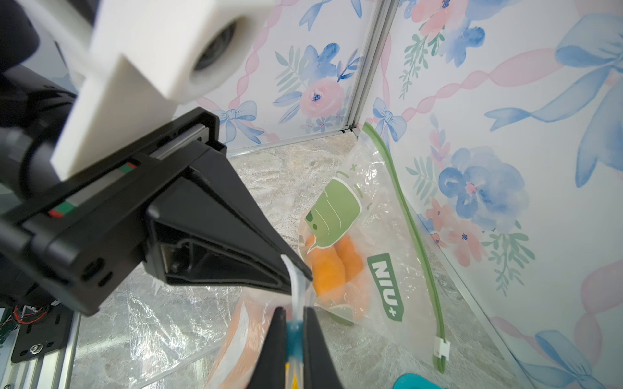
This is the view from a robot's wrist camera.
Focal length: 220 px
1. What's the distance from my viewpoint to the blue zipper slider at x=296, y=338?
It's roughly 8.0 centimetres from the lens.
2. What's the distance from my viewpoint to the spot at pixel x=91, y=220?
It's roughly 7.2 centimetres from the lens.
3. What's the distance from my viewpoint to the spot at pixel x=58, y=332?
It's roughly 36.4 centimetres from the lens.
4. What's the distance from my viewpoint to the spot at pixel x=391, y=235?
It's roughly 24.9 centimetres from the lens.
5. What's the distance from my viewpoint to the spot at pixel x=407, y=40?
It's roughly 49.0 centimetres from the lens.
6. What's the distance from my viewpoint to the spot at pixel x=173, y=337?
It's roughly 37.9 centimetres from the lens.
